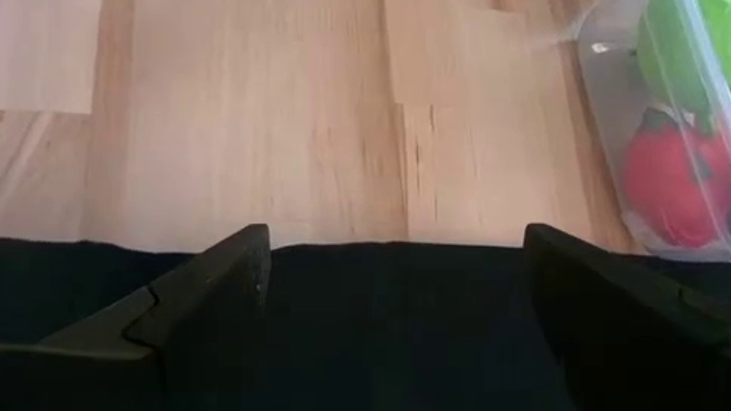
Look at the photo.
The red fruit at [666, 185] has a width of 0.06 meters.
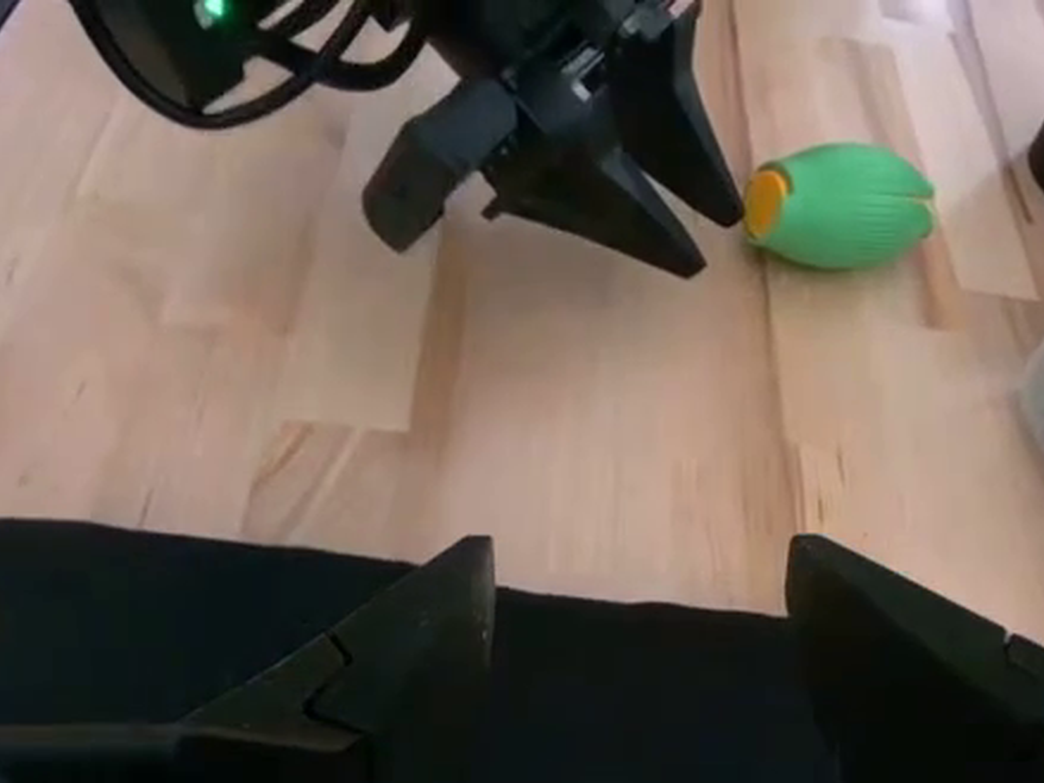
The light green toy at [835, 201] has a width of 0.05 meters.
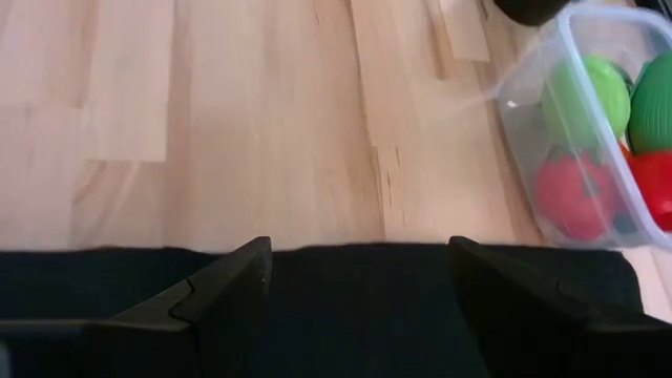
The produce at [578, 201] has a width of 0.06 meters.
